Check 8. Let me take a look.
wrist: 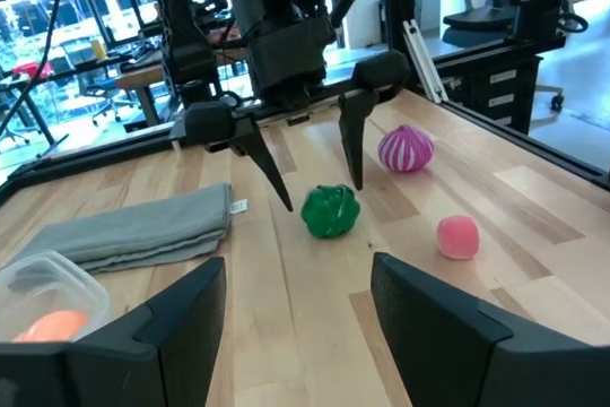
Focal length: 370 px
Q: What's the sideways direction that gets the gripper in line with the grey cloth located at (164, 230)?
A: Left
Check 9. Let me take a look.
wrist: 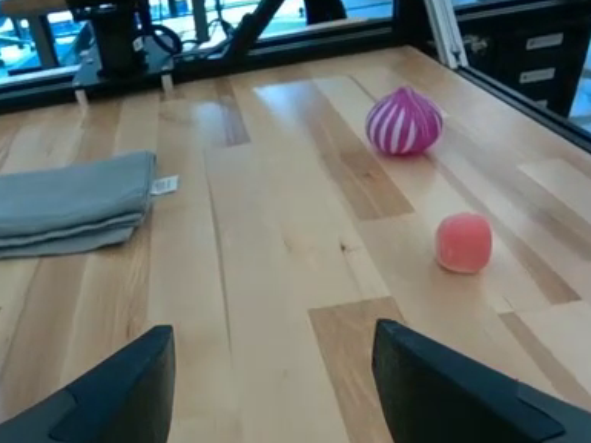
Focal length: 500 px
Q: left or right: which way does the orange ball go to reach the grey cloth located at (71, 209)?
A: Left
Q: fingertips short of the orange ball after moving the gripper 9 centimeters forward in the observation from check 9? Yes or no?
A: Yes
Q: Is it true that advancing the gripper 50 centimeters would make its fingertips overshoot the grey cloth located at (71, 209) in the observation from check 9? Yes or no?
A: Yes
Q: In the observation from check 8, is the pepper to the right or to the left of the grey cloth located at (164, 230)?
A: Right
